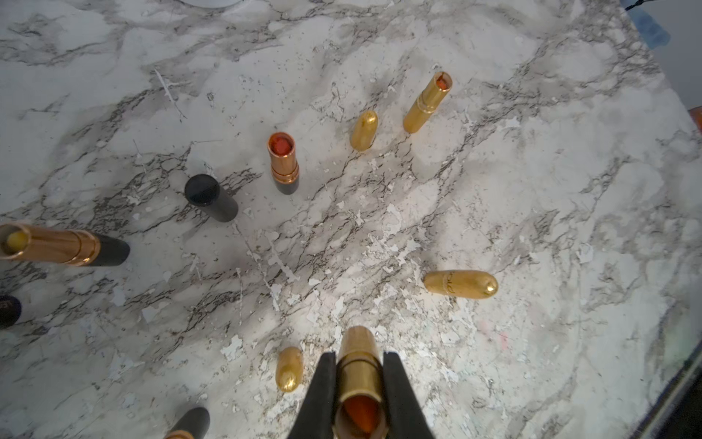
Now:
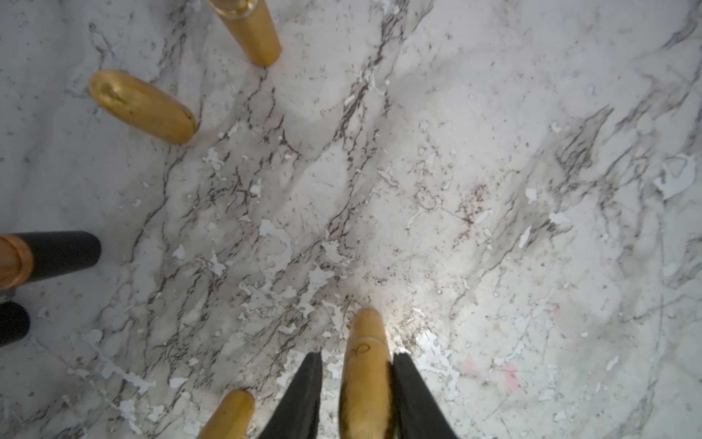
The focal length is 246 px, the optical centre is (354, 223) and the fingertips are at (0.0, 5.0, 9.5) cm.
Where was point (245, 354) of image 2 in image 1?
[360, 277]
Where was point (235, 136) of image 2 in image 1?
[387, 157]
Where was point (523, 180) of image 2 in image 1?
[518, 230]
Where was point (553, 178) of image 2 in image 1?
[532, 234]
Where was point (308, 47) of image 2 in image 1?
[431, 132]
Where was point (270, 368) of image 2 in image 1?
[371, 291]
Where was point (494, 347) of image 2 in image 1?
[496, 318]
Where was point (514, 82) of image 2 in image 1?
[518, 183]
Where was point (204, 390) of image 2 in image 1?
[328, 293]
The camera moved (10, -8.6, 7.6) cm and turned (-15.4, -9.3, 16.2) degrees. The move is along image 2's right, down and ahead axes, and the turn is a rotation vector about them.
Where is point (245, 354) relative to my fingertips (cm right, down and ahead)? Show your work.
Same point in image 1: (360, 277)
Lens distortion: small
Corrected for the turn = (360, 277) rotated by (15.4, 9.3, -16.2) degrees = (405, 202)
Shift in x = 405 − 245 = 160 px
Pixels from centre = 405 − 354 = 51 px
Depth = (focal length × move right − pixels from centre × move ahead) / shift = (246 × 10 − 51 × 7.6) / 160 = (2460 − 387.6) / 160 = 2072.4 / 160 = 13.0 cm
Right of the camera ≈ -5.7 cm
Down from the camera ≈ 6.4 cm
Offset = (right, down, depth) − fingertips = (-5.7, 6.4, 13.0) − (0.0, 5.0, 9.5) = (-5.7, 1.4, 3.5) cm
If I closed now, would that point be between the fingertips? no
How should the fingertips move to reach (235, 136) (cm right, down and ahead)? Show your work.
Same point in image 1: (387, 157)
Lens distortion: small
Corrected for the turn = (387, 157) rotated by (15.4, 9.3, -16.2) degrees = (402, 61)
Shift in x = 402 − 235 = 167 px
Pixels from centre = 402 − 354 = 48 px
Depth = (focal length × move right − pixels from centre × move ahead) / shift = (246 × 10 − 48 × 7.6) / 167 = (2460 − 364.8) / 167 = 2095.2 / 167 = 12.5 cm
Right of the camera ≈ -6.1 cm
Down from the camera ≈ -4.2 cm
Offset = (right, down, depth) − fingertips = (-6.1, -4.2, 12.5) − (0.0, 5.0, 9.5) = (-6.1, -9.2, 3.0) cm
If I closed now, would that point be between the fingertips? no
